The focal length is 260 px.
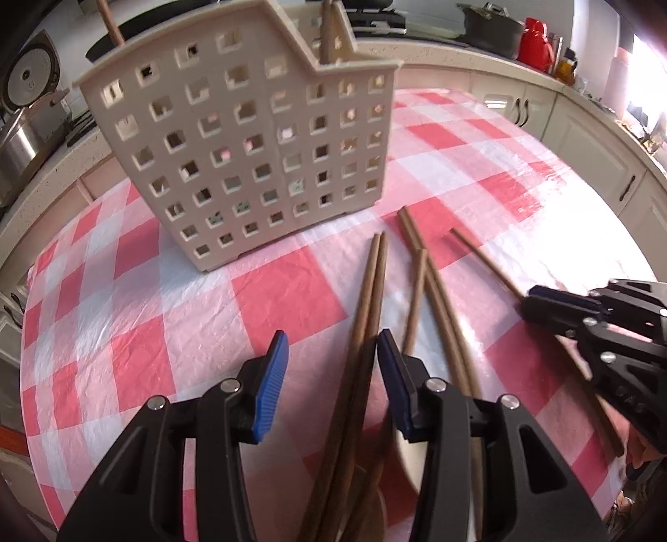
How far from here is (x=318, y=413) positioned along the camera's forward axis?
11.6cm

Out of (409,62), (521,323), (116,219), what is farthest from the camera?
(409,62)

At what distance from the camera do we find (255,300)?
0.152 metres

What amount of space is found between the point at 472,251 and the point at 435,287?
0.049m

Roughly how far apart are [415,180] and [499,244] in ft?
0.296

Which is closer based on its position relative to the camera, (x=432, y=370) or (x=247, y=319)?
(x=432, y=370)

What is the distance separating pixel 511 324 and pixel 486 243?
6.4 centimetres

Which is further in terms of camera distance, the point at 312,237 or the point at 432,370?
the point at 312,237

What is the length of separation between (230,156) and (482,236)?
0.176 metres

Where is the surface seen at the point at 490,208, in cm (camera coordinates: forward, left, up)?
(18.6, -13.5, 5.7)

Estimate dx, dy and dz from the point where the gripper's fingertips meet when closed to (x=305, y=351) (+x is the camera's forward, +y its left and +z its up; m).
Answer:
(0.003, 0.014, -0.007)

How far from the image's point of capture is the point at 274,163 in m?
0.123

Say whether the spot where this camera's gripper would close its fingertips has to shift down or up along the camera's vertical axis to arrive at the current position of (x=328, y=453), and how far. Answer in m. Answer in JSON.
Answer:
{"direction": "down", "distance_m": 0.049}

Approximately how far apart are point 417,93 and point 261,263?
39.8 cm

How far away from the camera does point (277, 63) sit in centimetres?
7.9

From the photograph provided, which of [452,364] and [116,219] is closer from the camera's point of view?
[452,364]

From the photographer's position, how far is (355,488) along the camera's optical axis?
0.091 meters

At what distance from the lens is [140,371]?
12.7cm

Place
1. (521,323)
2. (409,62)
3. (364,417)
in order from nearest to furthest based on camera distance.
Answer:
(364,417)
(521,323)
(409,62)

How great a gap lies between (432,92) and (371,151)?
36.3 centimetres

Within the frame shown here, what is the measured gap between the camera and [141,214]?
211 millimetres

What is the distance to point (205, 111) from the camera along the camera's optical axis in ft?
0.275

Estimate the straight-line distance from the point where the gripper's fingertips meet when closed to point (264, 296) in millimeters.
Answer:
52

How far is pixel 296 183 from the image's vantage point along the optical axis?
0.144 m

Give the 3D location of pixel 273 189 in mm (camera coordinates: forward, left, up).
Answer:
(139, 33, 48)

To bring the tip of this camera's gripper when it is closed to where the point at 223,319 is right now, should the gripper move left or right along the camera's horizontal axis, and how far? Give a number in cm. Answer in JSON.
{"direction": "left", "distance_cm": 6.6}

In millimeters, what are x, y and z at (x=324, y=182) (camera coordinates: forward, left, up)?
(150, 5, 56)
